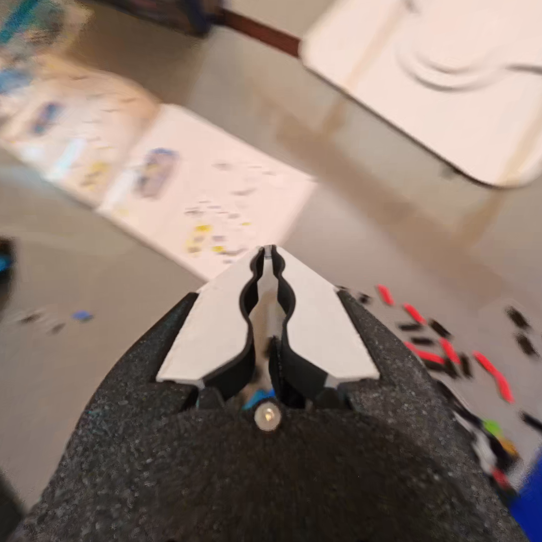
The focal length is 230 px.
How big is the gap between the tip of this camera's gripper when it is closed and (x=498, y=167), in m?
0.19

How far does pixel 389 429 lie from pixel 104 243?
0.28 metres

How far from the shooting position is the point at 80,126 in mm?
239

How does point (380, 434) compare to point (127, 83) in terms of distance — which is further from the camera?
point (127, 83)

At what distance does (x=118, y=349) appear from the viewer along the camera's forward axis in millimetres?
215

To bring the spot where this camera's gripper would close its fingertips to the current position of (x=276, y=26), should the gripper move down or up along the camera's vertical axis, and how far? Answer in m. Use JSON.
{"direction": "up", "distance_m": 0.238}

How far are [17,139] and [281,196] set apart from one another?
33.0 cm

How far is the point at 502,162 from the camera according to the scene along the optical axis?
7.00 inches

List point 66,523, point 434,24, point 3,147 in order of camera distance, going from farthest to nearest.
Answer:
point 3,147 → point 434,24 → point 66,523

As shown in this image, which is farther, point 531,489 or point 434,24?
point 434,24

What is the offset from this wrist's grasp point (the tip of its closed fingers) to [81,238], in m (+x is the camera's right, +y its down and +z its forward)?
(-0.199, -0.019, 0.087)

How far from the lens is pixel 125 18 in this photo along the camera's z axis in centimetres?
27.1

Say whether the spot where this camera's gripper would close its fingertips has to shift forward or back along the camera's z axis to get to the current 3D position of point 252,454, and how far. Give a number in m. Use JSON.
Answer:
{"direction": "back", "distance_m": 0.107}

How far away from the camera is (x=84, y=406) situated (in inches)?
8.36

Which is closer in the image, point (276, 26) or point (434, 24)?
point (434, 24)

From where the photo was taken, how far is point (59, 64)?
275mm

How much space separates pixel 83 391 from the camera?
0.21 meters

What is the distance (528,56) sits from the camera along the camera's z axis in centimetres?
18.3

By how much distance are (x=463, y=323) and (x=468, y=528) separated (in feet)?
0.57

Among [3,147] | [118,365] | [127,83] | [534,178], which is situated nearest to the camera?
[118,365]

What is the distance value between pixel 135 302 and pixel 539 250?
0.34m

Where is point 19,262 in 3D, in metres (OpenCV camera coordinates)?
(-0.276, -0.010, 0.249)

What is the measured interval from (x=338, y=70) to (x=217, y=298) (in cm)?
24.9

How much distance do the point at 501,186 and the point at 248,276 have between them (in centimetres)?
21.8

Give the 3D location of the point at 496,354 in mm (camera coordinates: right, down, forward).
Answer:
(163, 60, 164)

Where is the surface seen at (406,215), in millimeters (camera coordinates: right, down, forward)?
(113, -46, 189)

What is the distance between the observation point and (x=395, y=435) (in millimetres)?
48
